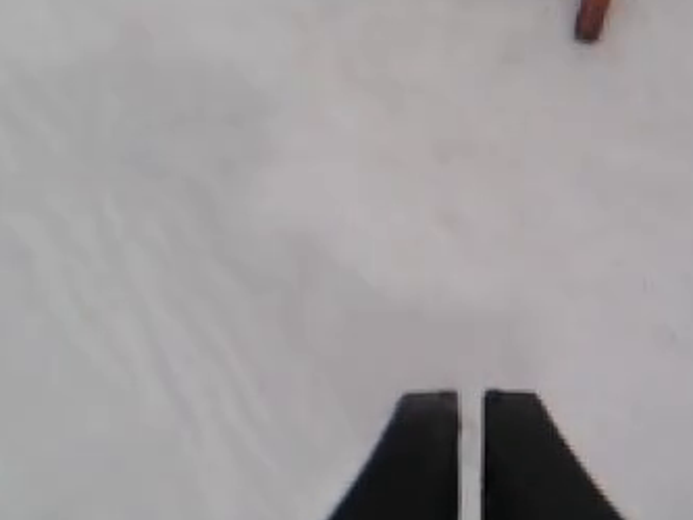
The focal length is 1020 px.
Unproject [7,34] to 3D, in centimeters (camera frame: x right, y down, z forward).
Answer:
(-11.7, -7.9, 37.1)

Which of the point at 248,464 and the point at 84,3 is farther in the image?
the point at 84,3

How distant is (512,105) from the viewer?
39.2cm

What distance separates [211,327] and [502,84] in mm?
151

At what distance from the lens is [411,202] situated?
1.196 ft

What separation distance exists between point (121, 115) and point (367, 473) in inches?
11.26

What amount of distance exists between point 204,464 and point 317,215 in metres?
0.092

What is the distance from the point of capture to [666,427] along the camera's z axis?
339 millimetres

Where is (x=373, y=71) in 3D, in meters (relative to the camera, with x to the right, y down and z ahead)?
(0.010, -0.072, 0.389)

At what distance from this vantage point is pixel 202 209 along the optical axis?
0.352 m

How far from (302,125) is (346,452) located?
0.394ft

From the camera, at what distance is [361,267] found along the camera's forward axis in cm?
35.0

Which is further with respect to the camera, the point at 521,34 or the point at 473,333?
the point at 521,34

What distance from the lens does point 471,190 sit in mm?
371

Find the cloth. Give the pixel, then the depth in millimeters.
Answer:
(107, 263), 338 millimeters

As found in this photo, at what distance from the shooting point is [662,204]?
0.381m

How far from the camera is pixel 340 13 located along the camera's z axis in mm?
400

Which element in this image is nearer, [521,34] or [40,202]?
[40,202]
